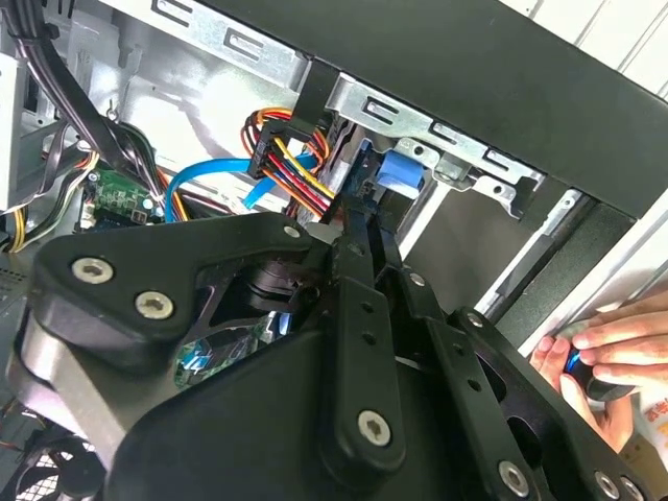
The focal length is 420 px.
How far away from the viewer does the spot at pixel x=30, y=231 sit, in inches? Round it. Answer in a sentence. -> Seen from the camera, the spot at pixel x=30, y=231 lies at a depth of 13 in.
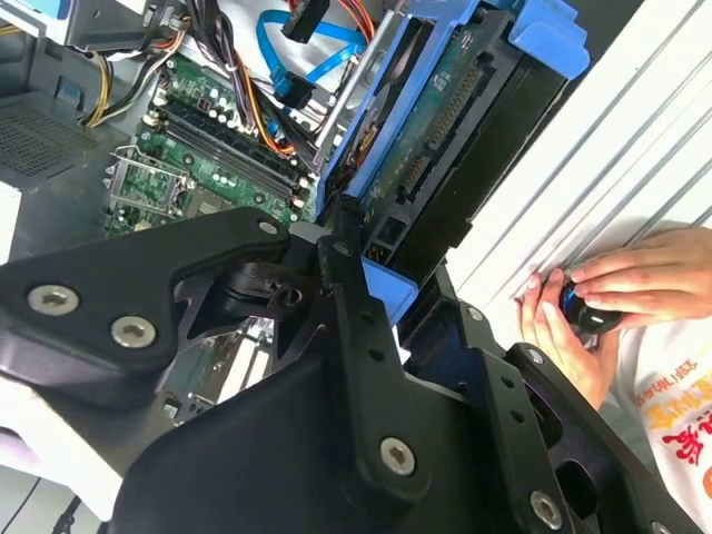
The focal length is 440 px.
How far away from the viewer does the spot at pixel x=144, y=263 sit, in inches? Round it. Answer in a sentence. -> Seen from the camera, the spot at pixel x=144, y=263 lies at a depth of 3 in.
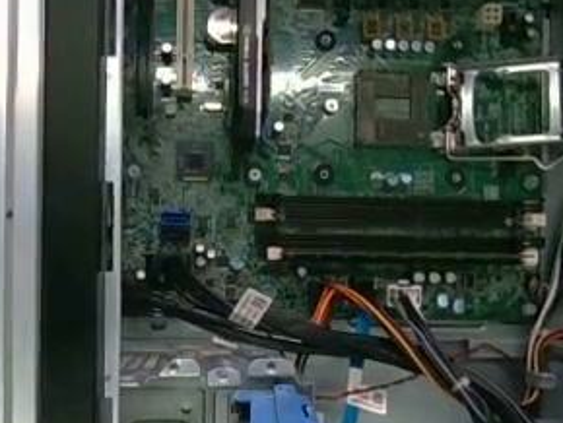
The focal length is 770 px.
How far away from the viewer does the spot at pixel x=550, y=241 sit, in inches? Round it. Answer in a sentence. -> Seen from the camera, the spot at pixel x=550, y=241 lies at a depth of 18 in.
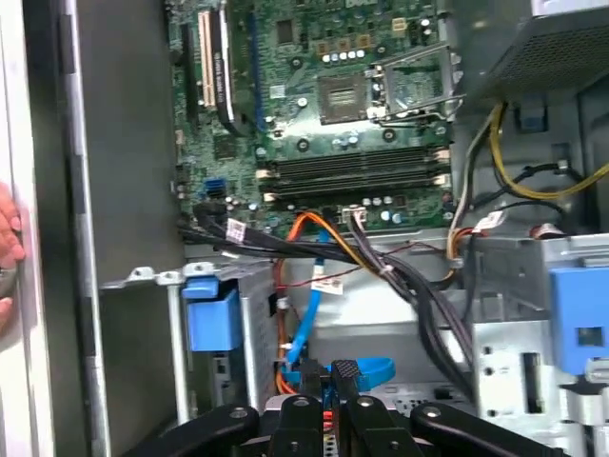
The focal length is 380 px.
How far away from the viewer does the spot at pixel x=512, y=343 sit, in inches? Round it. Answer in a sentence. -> Seen from the camera, the spot at pixel x=512, y=343 lies at a depth of 7 in.
